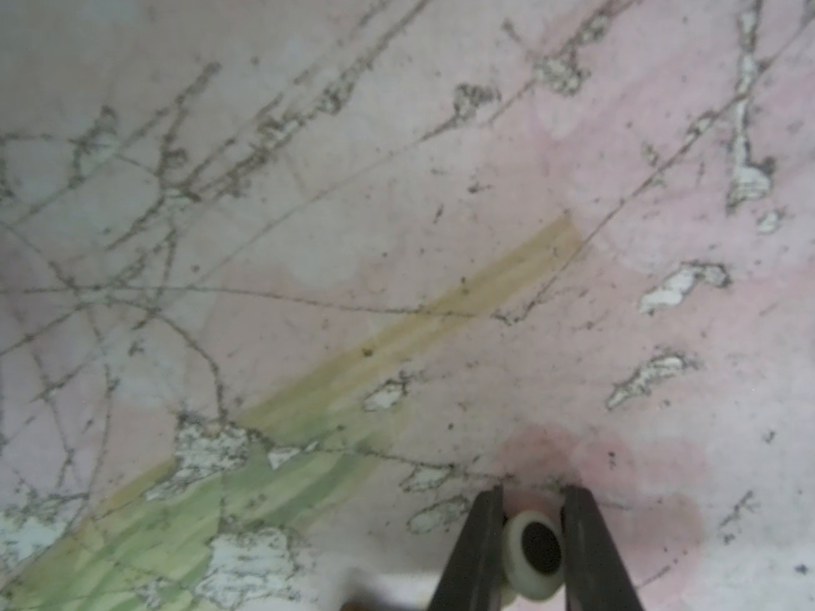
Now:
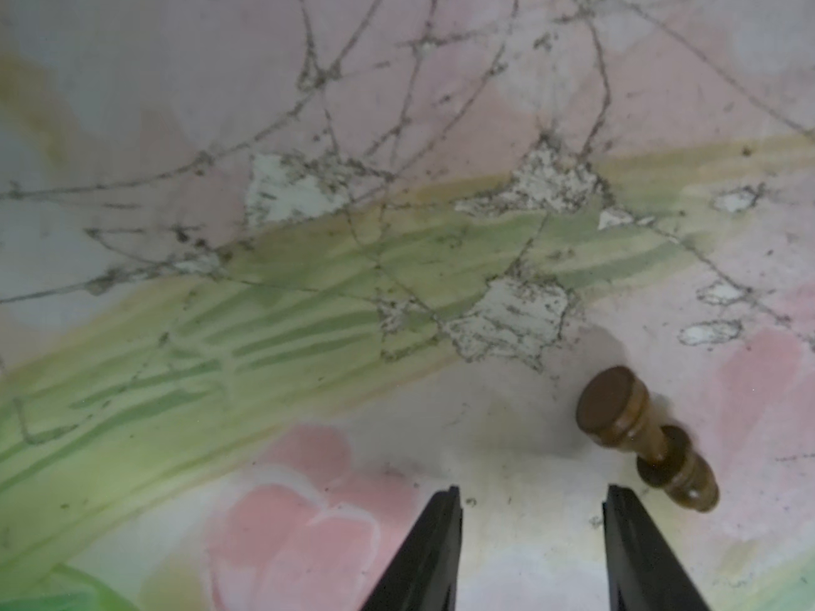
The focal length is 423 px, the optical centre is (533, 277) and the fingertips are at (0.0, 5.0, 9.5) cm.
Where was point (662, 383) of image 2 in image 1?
[419, 573]
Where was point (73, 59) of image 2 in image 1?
out of view
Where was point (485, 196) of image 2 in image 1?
[164, 481]
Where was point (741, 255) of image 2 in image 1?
[423, 439]
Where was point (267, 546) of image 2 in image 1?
out of view
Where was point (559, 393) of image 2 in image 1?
out of view
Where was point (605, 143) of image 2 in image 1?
[235, 401]
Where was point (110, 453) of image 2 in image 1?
out of view
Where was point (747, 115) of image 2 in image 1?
[347, 323]
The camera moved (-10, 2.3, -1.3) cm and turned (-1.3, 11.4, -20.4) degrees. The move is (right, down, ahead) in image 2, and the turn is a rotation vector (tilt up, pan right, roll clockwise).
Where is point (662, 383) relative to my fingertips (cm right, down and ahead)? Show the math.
In image 1: (419, 573)
Lens distortion: small
Corrected for the turn = (419, 573) rotated by (1.3, -11.4, 20.4) degrees = (219, 510)
Parallax in x = 219 - 662 = -443 px
Pixels from centre = 219 - 533 = -314 px
Depth = (focal length × move right - pixels from centre × move ahead) / parallax = (423 × (-10) - (-314) × (-1.3)) / (-443) = (-4230 - 408.2) / (-443) = -4638.2 / (-443) = 10.5 cm
Right of the camera = (x - centre x) × depth / focal length = (662 - 533) × 10.5 / 423 = 3.2 cm
Down from the camera = (y - centre y) × depth / focal length = (383 - 277) × 10.5 / 423 = 2.6 cm
From the fingertips = (right, down, depth) - fingertips = (3.2, 2.6, 10.5) - (0.0, 5.0, 9.5) = (3.2, -2.4, 1.0) cm
Between the fingers? no
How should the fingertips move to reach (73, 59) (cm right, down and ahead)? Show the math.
In image 1: out of view, so can't triangulate
Depth ≈ 7.7 cm
Right of the camera ≈ -8.5 cm
Down from the camera ≈ -3.7 cm
From the fingertips = (right, down, depth) - fingertips = (-8.5, -3.7, 7.7) - (0.0, 5.0, 9.5) = (-8.5, -8.7, -1.8) cm
Between the fingers? no
